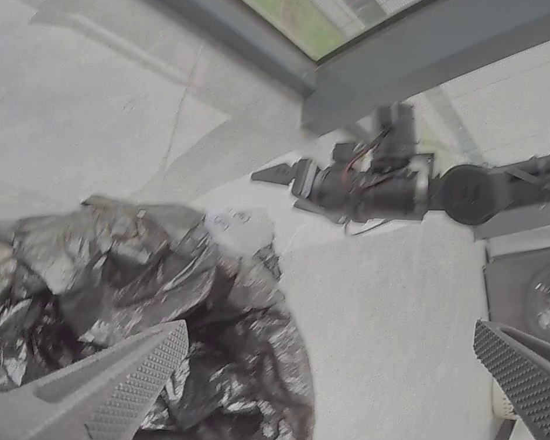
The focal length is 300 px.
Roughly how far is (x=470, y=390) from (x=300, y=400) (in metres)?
1.42

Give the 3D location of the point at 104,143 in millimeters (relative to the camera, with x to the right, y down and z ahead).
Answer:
(-215, -89, 354)

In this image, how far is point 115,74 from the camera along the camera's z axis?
0.37 meters

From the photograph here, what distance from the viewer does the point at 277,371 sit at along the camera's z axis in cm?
19.5

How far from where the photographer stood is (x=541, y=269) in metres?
1.34

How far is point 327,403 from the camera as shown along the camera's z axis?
21.24 inches

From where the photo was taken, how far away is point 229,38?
0.48m

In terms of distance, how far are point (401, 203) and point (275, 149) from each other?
12.74 inches

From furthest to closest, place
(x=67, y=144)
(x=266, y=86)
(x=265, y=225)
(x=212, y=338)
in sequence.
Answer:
(x=266, y=86), (x=265, y=225), (x=67, y=144), (x=212, y=338)

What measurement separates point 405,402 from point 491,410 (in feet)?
3.97

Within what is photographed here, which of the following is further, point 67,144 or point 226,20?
point 226,20

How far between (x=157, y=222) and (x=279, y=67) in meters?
0.48

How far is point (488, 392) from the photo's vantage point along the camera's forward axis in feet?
4.30

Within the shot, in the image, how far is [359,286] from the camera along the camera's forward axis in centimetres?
66.5

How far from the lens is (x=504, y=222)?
134.0 centimetres

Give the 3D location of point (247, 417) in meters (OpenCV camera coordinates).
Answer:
(-0.024, 0.146, 0.210)

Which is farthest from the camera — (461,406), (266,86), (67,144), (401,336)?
(461,406)

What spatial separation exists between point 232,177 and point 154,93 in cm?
17.3

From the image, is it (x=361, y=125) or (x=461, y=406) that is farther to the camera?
(x=461, y=406)

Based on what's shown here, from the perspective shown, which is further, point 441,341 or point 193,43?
point 441,341

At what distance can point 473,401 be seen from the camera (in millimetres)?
1135

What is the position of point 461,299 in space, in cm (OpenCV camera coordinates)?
(80.6, 37.6, 117.8)

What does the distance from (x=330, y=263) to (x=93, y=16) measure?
1.919 ft
